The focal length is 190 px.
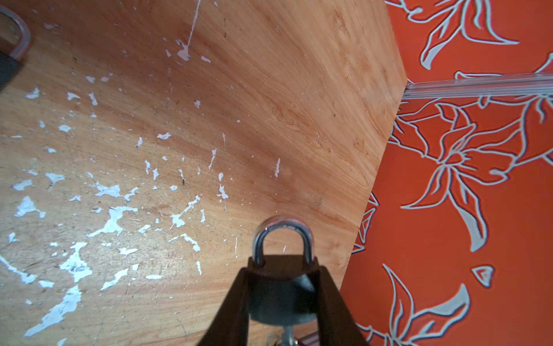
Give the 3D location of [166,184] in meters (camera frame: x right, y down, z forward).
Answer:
(-0.117, 0.017, 0.196)

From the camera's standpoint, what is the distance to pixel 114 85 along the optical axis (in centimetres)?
15.8

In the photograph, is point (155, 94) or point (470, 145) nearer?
point (155, 94)

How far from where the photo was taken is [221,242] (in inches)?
9.92

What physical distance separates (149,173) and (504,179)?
705 mm

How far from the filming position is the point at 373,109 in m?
0.479

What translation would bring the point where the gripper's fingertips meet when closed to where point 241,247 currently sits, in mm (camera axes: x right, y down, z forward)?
(-56, 57, 181)

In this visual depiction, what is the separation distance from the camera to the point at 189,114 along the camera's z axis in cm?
20.0

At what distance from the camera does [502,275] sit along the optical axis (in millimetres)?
411

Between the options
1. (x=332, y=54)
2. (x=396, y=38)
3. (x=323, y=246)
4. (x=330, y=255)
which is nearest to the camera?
(x=332, y=54)

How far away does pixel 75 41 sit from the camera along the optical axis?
0.460 feet

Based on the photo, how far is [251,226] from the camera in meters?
0.281

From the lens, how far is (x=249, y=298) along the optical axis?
8.4 centimetres

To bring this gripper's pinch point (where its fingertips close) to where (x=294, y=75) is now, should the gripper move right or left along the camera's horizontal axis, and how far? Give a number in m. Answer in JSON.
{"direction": "right", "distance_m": 0.021}

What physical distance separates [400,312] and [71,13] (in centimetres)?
73.7

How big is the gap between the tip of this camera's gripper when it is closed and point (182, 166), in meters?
0.159

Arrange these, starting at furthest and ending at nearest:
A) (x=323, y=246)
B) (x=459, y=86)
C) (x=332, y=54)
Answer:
(x=459, y=86) > (x=323, y=246) > (x=332, y=54)

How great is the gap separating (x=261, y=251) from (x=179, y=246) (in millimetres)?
173

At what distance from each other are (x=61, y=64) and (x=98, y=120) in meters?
0.039

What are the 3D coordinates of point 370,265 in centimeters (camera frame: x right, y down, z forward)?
(26.6, 27.5, 57.6)

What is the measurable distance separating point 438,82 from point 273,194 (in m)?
0.636

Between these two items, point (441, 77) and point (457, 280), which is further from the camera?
point (441, 77)

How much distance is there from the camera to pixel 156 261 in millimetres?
203

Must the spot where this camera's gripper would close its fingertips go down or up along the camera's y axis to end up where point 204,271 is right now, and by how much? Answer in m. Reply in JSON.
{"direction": "down", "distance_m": 0.072}

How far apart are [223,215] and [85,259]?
4.94 inches

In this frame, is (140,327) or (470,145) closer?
(140,327)

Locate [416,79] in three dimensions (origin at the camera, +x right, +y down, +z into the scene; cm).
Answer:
(43.0, -25.7, 61.8)
